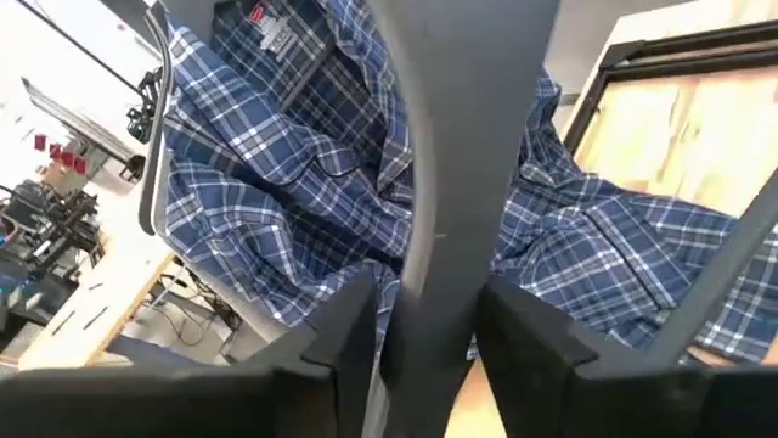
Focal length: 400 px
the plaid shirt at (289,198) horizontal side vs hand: Left
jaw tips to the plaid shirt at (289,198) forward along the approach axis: 0.292 metres
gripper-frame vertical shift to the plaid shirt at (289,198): Down: 0.061 metres
